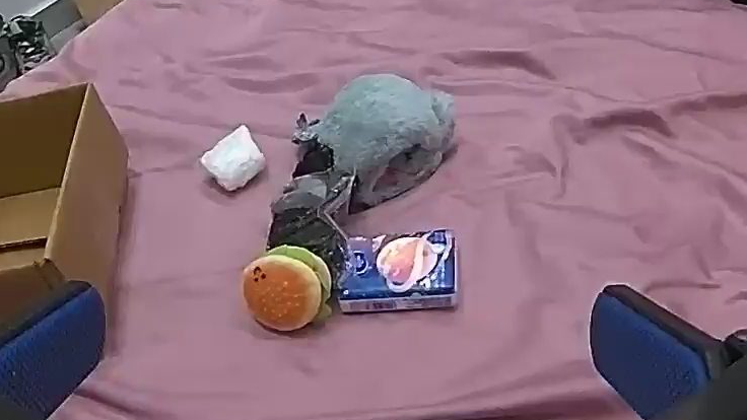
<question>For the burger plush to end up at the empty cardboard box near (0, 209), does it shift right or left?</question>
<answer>Left.</answer>
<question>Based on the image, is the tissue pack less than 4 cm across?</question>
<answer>No.</answer>
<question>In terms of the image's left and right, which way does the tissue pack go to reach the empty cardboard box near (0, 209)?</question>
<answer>Left.</answer>
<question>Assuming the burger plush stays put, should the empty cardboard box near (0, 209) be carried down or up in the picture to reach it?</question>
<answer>Down.</answer>
